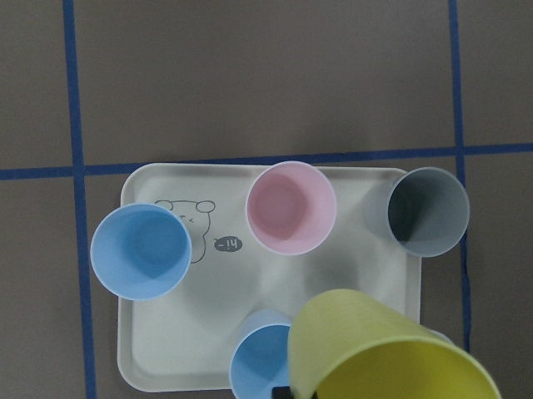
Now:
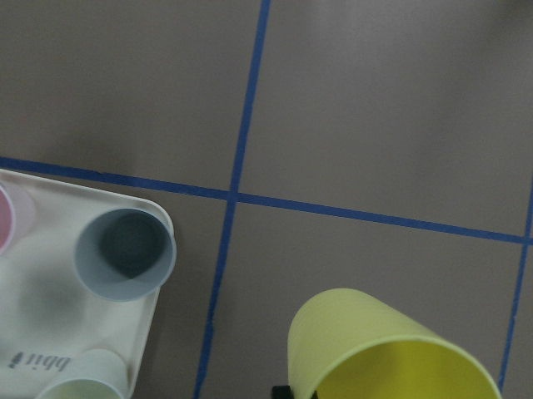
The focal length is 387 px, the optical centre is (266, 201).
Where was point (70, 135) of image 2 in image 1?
[311, 125]
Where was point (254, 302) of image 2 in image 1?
[500, 248]
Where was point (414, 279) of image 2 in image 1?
out of view
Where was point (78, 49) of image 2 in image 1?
[302, 46]
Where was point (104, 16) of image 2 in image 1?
[316, 10]
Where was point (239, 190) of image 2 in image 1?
[464, 144]
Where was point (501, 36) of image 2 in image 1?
out of view
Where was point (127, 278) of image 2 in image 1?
[404, 241]
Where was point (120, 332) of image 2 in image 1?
[392, 295]
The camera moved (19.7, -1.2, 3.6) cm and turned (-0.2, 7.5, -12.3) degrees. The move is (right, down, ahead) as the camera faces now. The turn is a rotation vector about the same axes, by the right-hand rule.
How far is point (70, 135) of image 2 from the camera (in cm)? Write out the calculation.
Same point in image 1: (311, 125)
Lens distortion: small
With the camera's turn undone = (311, 125) rotated by (0.2, -7.5, 12.3) degrees = (276, 130)
Disparity in x = 276 − 70 = 206 px
Pixels from centre = 276 − 266 = 10 px
Depth = (focal length × move right − pixels from centre × move ahead) / disparity = (387 × 19.7 − 10 × 3.6) / 206 = (7623.9 − 36) / 206 = 7587.9 / 206 = 36.8 cm
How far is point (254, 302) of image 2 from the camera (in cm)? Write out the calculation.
Same point in image 1: (500, 248)
Lens distortion: small
With the camera's turn undone = (500, 248) rotated by (0.2, -7.5, 12.3) degrees = (422, 284)
Disparity in x = 422 − 254 = 168 px
Pixels from centre = 422 − 266 = 156 px
Depth = (focal length × move right − pixels from centre × move ahead) / disparity = (387 × 19.7 − 156 × 3.6) / 168 = (7623.9 − 561.6) / 168 = 7062.3 / 168 = 42.0 cm
